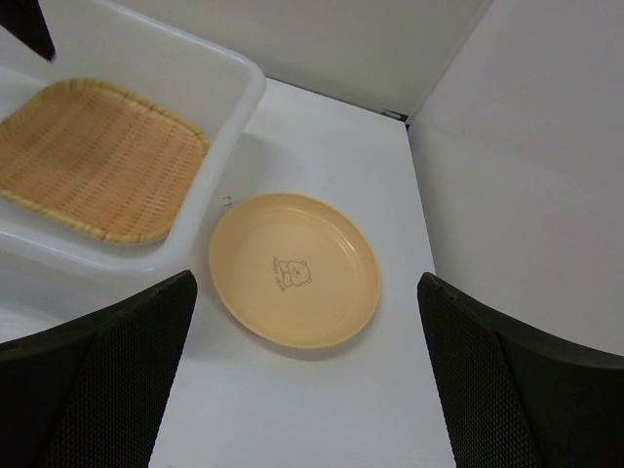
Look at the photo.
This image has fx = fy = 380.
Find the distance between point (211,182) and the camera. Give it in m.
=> By my estimate, point (211,182) is 0.317 m from the camera.
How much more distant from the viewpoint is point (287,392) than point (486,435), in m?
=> From the viewpoint, point (287,392) is farther than point (486,435) by approximately 0.276 m.
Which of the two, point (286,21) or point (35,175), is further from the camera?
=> In this photo, of point (286,21) and point (35,175), the more distant one is point (286,21).
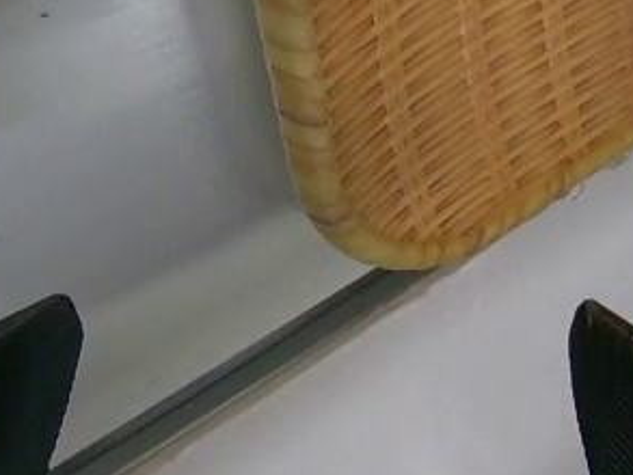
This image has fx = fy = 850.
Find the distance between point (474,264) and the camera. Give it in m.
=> By my estimate, point (474,264) is 0.295 m from the camera.
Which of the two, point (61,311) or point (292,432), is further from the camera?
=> In this photo, of point (61,311) and point (292,432), the more distant one is point (292,432).
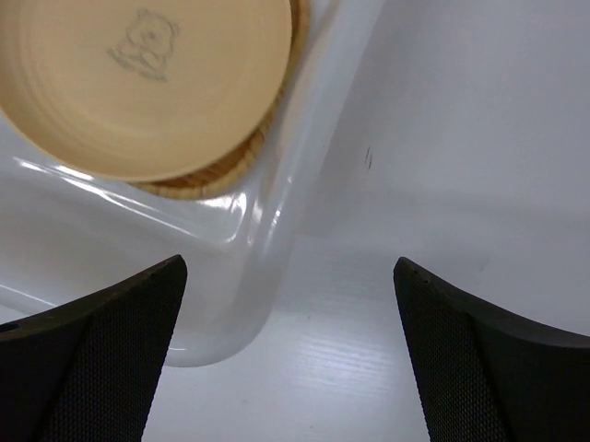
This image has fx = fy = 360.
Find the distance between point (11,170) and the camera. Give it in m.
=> By my estimate, point (11,170) is 0.277 m from the camera.
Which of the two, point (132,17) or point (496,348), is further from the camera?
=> In this photo, of point (132,17) and point (496,348), the more distant one is point (132,17).
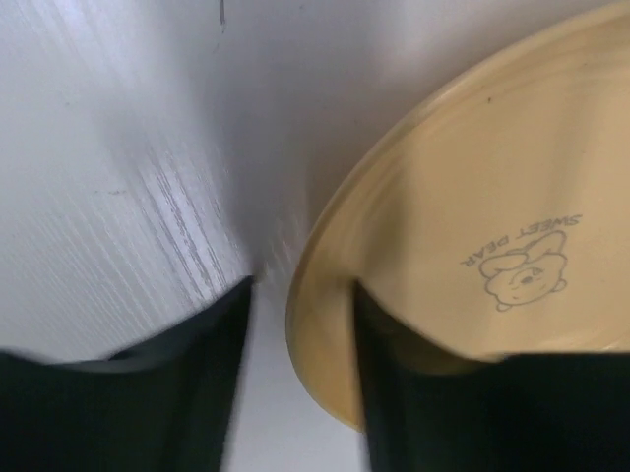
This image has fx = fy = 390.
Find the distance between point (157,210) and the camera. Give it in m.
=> By my estimate, point (157,210) is 0.130 m from the camera.
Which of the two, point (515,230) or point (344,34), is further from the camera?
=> In this photo, of point (515,230) and point (344,34), the more distant one is point (515,230).
